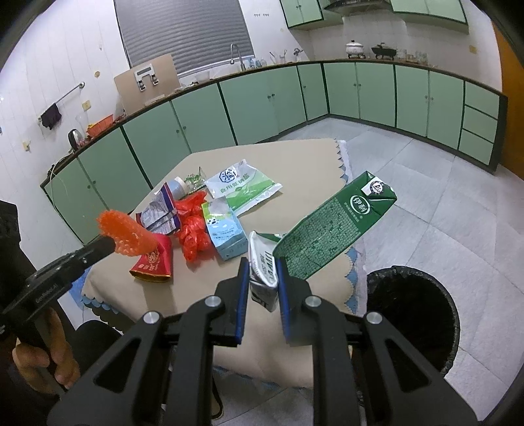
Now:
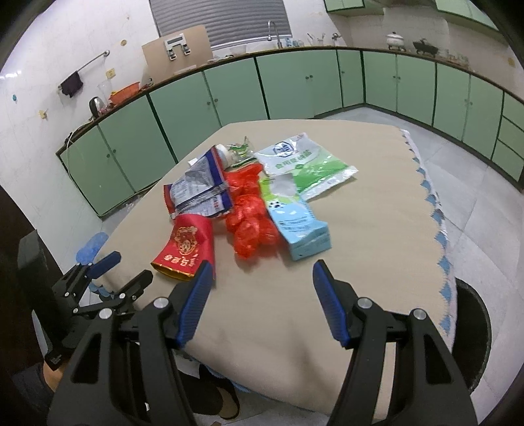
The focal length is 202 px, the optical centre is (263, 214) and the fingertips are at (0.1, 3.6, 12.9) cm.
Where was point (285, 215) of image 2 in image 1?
[218, 228]
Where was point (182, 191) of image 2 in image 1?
[148, 217]
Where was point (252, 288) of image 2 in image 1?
[196, 282]
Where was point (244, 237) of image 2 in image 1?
[187, 246]
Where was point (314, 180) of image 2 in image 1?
[246, 199]
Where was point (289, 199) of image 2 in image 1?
[223, 216]
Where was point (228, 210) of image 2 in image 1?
[179, 229]
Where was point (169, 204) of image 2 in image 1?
[141, 227]
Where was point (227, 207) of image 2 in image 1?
[178, 226]
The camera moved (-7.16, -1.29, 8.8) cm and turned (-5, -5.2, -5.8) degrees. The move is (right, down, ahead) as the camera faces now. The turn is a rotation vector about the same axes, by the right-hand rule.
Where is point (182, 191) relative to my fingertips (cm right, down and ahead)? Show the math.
Same point in image 1: (148, 217)
Lens distortion: too large to triangulate
Estimated depth ≈ 27.7 cm
Right of the camera ≈ -11.8 cm
Down from the camera ≈ -3.4 cm
From the fingertips = (right, down, depth) − fingertips = (-11.8, -3.4, 27.7) − (0.1, 3.6, 12.9) = (-11.9, -7.0, 14.8) cm
Would closing now pinch that exact spot? no
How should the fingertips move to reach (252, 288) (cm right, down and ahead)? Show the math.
Same point in image 1: (196, 282)
Lens distortion: too large to triangulate
Estimated depth ≈ 20.8 cm
Right of the camera ≈ -1.2 cm
Down from the camera ≈ 8.0 cm
From the fingertips = (right, down, depth) − fingertips = (-1.2, 8.0, 20.8) − (0.1, 3.6, 12.9) = (-1.3, 4.4, 7.9) cm
Would closing now pinch that exact spot? no
